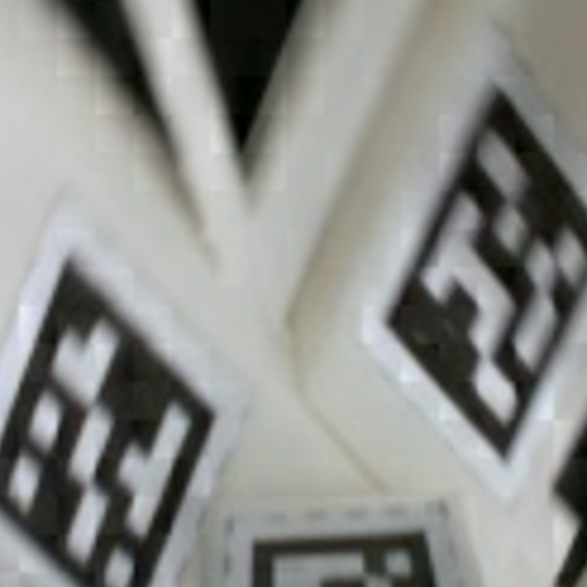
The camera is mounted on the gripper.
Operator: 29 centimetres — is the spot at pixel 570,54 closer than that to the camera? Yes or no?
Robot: Yes.
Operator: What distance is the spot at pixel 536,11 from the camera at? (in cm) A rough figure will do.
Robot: 12 centimetres.
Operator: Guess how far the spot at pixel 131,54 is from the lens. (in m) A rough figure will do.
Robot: 0.18 metres.
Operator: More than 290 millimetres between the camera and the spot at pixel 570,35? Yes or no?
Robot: No.
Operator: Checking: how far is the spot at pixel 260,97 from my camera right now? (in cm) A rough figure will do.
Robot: 18 centimetres.
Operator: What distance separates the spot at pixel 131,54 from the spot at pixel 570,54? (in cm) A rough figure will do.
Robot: 10 centimetres.
